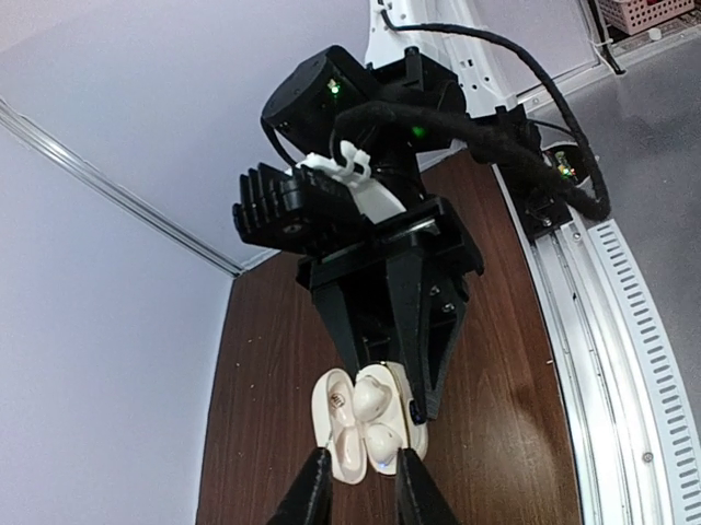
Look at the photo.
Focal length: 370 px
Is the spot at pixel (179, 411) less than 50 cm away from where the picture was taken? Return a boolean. false
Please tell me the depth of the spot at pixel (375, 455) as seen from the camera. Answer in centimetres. About 14.5 cm from the camera.
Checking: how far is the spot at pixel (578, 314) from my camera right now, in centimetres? Roughly 37.2 cm.
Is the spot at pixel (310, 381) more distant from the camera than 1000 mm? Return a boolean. false
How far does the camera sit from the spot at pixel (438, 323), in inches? It's 8.0 in away.
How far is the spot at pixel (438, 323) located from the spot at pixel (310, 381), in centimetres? About 43.5 cm, straight-line.
